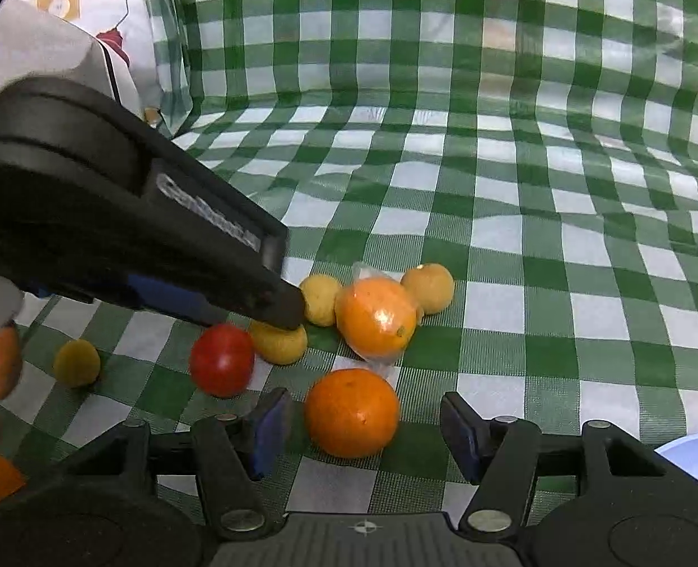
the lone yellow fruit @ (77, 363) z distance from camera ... 182 millimetres
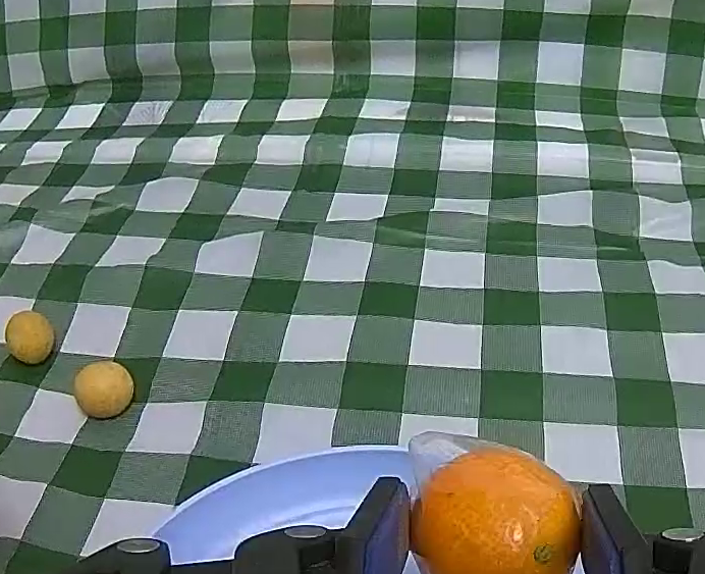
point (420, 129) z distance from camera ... 509 millimetres
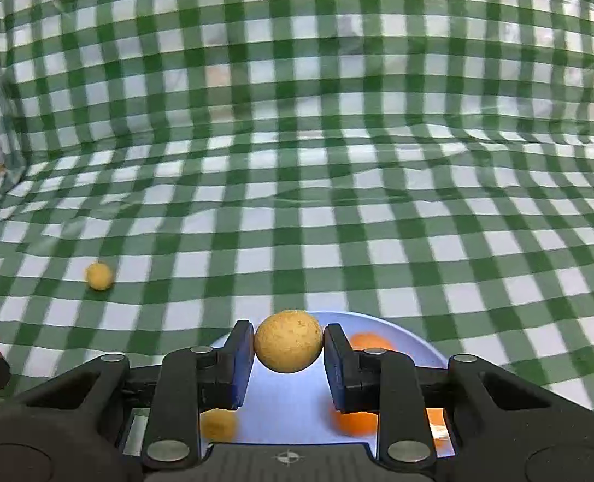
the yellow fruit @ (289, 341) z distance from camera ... 134 millimetres
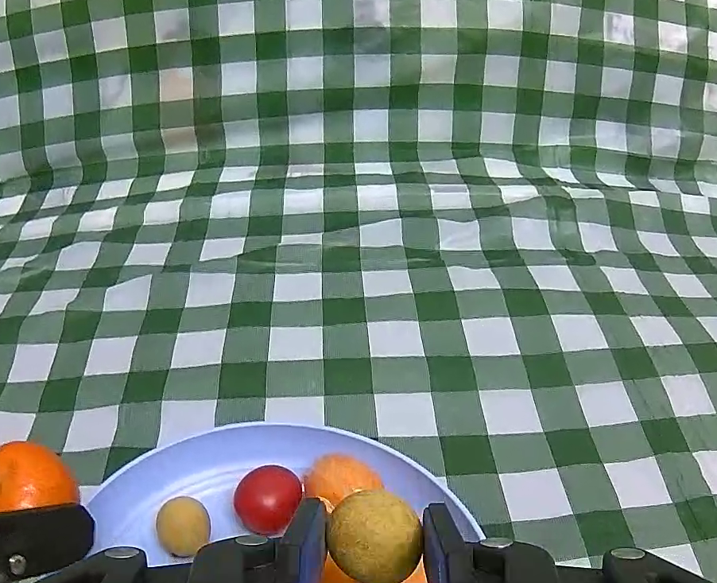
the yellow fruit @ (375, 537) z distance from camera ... 126 millimetres
